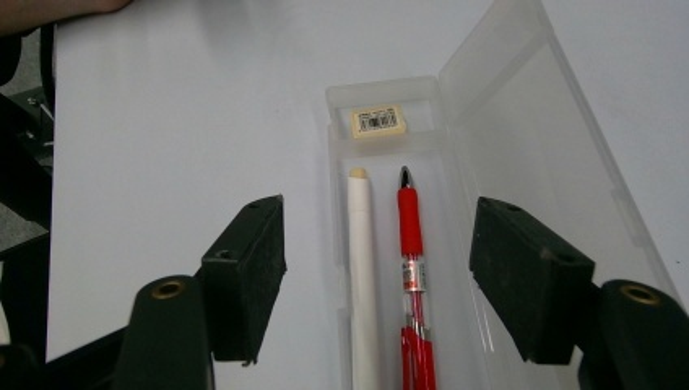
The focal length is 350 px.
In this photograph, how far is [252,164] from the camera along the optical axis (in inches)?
9.06

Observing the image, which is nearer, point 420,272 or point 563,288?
point 563,288

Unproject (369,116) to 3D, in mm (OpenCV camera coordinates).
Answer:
(16, -49, 222)

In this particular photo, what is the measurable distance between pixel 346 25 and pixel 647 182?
226mm

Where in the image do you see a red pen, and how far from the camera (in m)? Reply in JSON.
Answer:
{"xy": [415, 268], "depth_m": 0.181}

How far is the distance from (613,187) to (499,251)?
11.5cm

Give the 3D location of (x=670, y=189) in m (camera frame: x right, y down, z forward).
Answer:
(0.184, -0.003, 0.197)

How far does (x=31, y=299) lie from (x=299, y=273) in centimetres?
27.1

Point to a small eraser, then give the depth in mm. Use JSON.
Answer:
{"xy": [377, 122], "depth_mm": 219}

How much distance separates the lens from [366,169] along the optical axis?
0.221 m

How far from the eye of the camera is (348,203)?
21.0 centimetres

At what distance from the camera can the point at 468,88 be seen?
0.644 feet

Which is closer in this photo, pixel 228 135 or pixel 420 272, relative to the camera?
pixel 420 272

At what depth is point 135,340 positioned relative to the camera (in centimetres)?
5.5

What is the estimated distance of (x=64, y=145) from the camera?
0.252m

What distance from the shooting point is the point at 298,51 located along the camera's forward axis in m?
0.270

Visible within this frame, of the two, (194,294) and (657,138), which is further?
(657,138)

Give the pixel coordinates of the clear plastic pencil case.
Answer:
[455, 244]

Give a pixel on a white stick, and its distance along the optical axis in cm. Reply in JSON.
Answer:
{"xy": [363, 268], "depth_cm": 19.4}

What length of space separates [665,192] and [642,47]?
0.112m

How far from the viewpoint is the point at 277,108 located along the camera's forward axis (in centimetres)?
24.8
